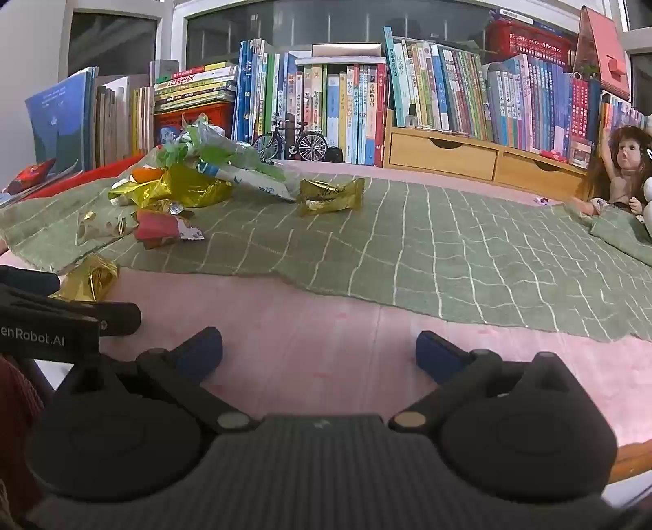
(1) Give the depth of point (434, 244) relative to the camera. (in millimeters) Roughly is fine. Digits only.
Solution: 259
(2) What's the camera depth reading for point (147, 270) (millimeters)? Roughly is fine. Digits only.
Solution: 206
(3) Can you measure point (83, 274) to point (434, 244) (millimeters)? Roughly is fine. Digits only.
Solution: 280
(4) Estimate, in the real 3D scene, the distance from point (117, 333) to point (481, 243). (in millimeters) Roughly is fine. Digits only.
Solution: 300
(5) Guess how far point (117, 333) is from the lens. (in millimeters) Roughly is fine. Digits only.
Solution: 140
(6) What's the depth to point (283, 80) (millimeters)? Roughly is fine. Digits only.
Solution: 596
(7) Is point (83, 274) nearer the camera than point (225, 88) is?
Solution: yes
